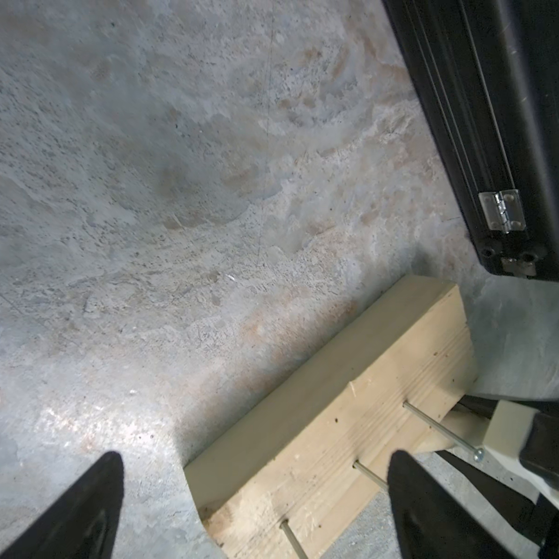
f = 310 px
The lateral correction needed for the black case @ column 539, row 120 is to the right.
Depth-wise, along the approach, the black case lies in front of the fingers by 0.145 m.
